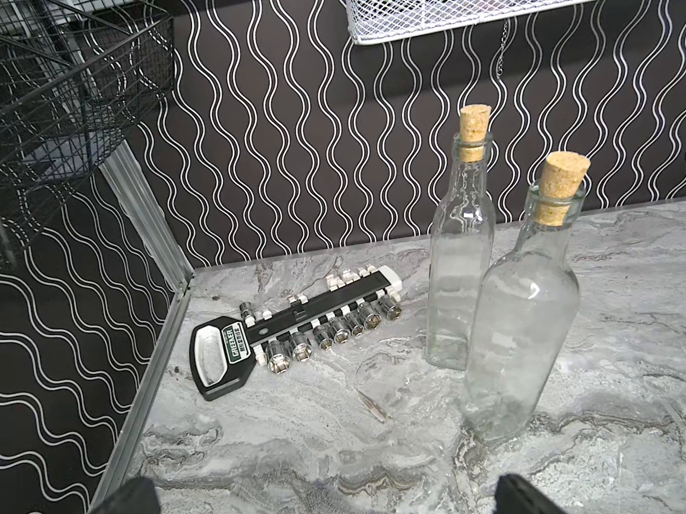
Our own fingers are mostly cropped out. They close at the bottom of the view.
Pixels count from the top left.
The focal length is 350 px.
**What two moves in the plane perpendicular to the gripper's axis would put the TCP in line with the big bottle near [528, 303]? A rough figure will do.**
Right by 14 centimeters / down by 3 centimeters.

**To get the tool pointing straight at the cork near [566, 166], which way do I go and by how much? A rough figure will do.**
Right by 13 centimeters / up by 6 centimeters.

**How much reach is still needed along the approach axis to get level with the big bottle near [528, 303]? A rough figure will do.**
Approx. 16 centimeters.

